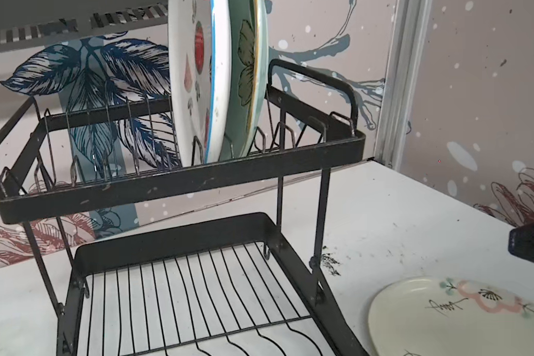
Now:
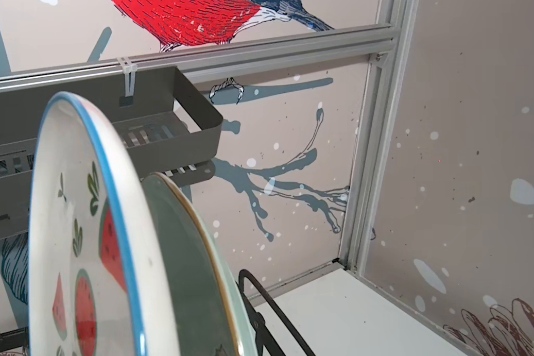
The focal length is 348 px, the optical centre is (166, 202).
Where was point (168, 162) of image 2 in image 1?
out of view
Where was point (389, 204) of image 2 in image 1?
[424, 91]
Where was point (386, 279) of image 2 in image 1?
[420, 171]
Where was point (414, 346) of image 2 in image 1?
[436, 210]
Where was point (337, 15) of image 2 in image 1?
out of view
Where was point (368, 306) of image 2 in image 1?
[395, 185]
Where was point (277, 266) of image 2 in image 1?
hidden
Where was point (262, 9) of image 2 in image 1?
out of view
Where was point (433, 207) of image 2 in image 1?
[466, 82]
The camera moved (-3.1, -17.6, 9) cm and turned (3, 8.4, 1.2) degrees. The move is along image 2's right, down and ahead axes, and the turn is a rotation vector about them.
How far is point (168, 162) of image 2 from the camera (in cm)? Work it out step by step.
Match in image 1: out of view, so can't triangulate
Depth ≈ 32.3 cm
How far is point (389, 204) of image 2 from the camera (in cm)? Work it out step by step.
Match in image 1: (424, 91)
Lens distortion: small, but non-square pixels can throw off triangulation
Depth ≈ 65.8 cm
